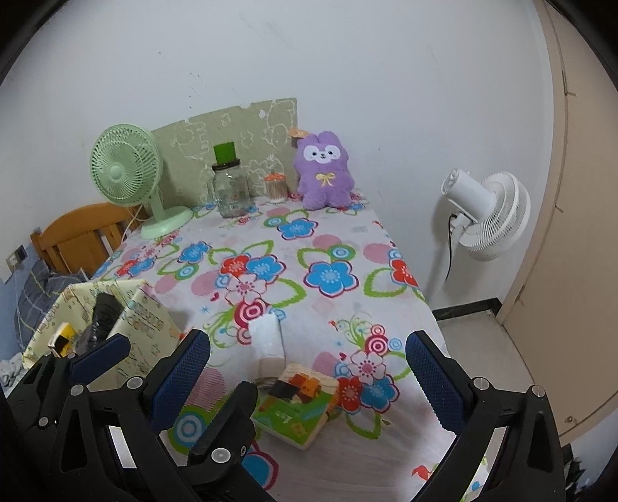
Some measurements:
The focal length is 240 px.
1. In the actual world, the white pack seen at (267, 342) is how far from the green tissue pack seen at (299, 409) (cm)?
9 cm
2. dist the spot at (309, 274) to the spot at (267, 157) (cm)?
43 cm
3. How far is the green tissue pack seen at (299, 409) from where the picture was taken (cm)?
18 cm
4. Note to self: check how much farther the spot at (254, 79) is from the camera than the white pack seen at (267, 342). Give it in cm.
23 cm
